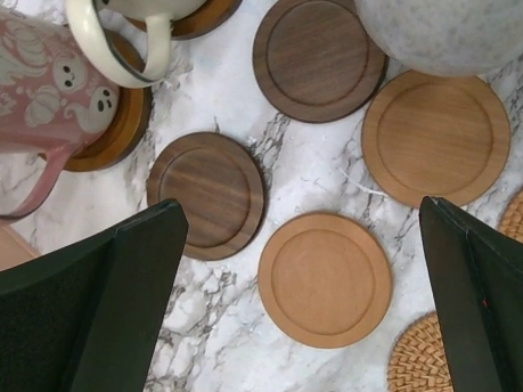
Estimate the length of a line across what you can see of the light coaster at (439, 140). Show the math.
Physical span ≈ 8.9 cm
Opposite edges: (362, 134), (509, 148)
Span in the image = √((509 − 362)² + (148 − 134)²) = 148 px
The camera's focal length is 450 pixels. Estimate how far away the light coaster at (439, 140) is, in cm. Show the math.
Depth = focal length × physical span ÷ span in the image = 450 × 8.9 ÷ 148 = 27.1 cm
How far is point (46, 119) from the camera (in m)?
0.257
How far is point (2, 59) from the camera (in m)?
0.222
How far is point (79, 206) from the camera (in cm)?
33.9
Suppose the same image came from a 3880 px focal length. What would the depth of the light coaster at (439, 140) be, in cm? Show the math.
Depth = focal length × physical span ÷ span in the image = 3880 × 8.9 ÷ 148 = 233.3 cm
